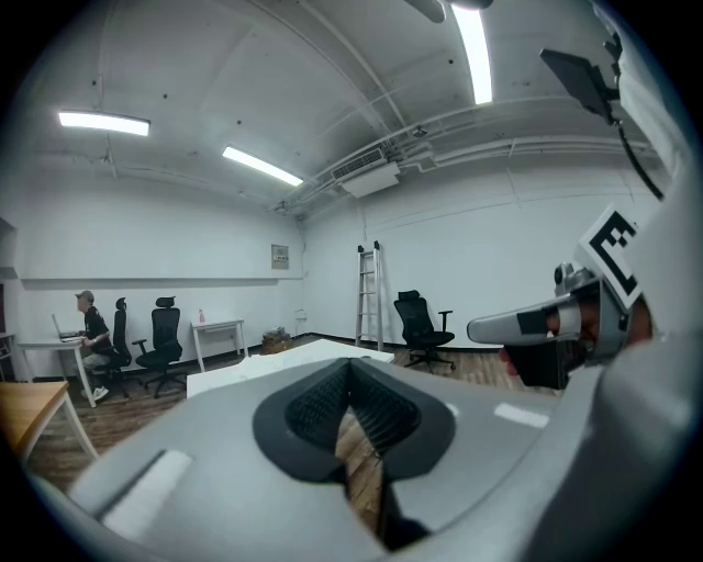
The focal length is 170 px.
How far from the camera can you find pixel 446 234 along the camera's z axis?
6.665 ft

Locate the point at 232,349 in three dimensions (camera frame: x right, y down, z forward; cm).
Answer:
(-191.3, 116.3, 238.1)

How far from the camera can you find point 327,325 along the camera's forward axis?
3250 mm

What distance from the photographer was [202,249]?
6.806 feet

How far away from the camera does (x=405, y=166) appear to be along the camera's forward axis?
1857mm

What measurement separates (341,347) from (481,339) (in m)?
0.898

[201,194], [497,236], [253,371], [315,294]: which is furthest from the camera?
[315,294]

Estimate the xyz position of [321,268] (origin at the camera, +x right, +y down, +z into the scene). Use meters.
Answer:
(-0.492, -0.260, 3.343)

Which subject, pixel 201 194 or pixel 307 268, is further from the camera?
pixel 307 268

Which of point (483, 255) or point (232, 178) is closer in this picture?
point (483, 255)

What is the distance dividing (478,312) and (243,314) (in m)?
3.579

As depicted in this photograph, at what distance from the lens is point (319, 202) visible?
3.279 m

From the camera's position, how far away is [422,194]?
86.70 inches

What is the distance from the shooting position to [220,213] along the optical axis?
89.87 inches

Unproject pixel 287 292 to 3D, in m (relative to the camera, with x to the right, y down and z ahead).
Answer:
(-1.199, 0.236, 3.315)

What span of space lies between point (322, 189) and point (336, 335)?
272.8 cm

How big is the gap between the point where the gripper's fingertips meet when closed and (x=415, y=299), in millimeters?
2318

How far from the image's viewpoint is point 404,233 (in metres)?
2.388

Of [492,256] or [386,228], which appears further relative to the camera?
[386,228]

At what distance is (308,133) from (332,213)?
1586 mm

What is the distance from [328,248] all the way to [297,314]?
1.550 m

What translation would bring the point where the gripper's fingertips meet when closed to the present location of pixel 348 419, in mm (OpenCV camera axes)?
(18, 1025, 957)

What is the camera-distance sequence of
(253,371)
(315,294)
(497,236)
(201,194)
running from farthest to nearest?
1. (315,294)
2. (201,194)
3. (497,236)
4. (253,371)

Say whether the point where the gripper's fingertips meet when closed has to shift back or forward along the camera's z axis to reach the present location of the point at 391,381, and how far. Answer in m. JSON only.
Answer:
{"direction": "back", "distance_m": 0.030}

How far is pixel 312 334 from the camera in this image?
3.529 m

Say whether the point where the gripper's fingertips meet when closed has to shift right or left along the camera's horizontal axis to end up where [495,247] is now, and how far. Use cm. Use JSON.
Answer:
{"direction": "right", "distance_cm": 188.9}

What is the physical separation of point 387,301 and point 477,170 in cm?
236.1
